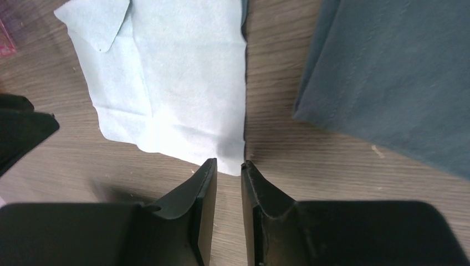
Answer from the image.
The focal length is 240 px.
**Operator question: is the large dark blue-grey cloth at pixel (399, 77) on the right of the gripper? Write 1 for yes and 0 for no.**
1

